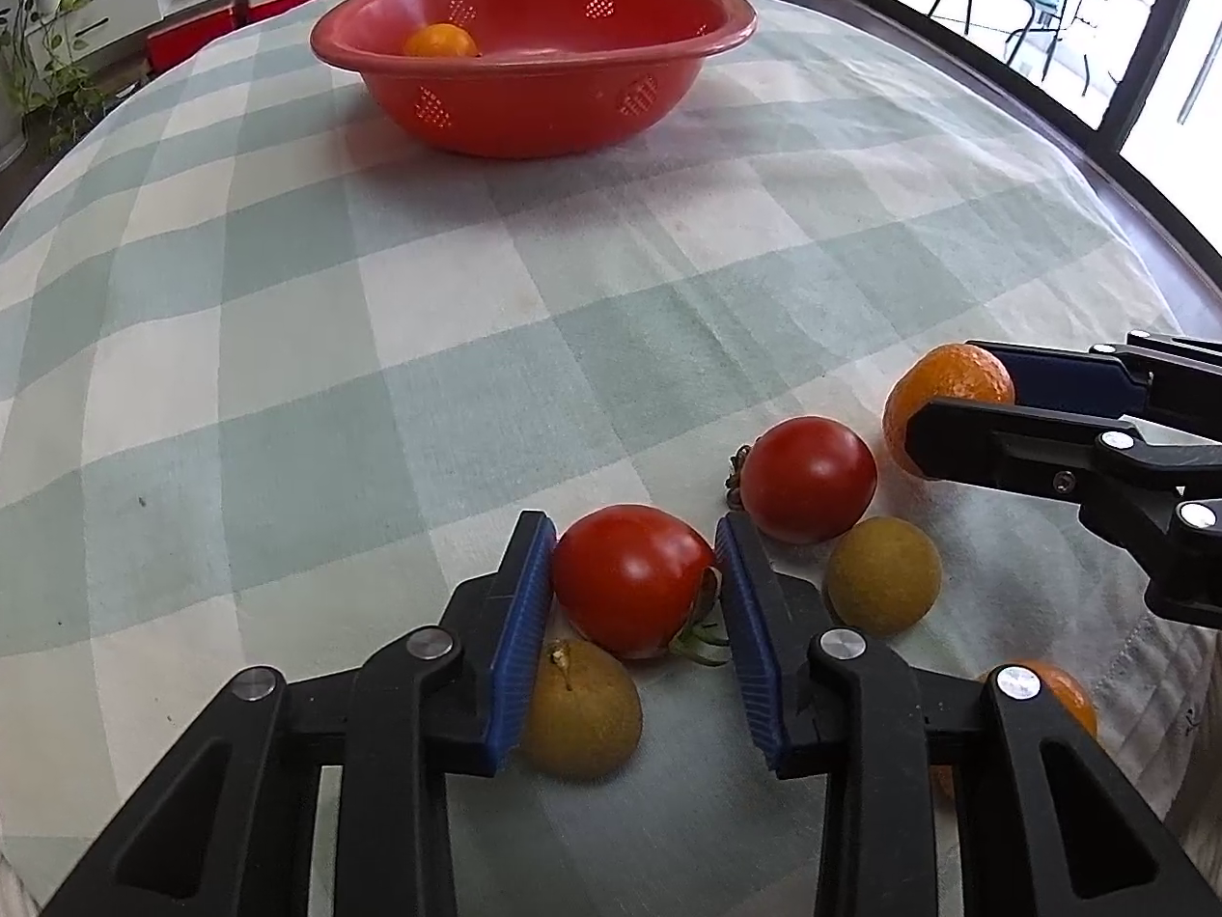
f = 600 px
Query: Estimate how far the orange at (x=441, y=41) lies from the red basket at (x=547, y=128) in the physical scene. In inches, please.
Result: About 3.9 inches.
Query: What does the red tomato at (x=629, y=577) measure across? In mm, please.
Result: About 29 millimetres.
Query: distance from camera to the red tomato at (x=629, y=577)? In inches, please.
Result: About 4.1 inches.
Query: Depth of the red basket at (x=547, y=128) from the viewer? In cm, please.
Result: About 20.6 centimetres.
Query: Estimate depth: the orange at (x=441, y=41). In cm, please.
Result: About 24.3 centimetres.
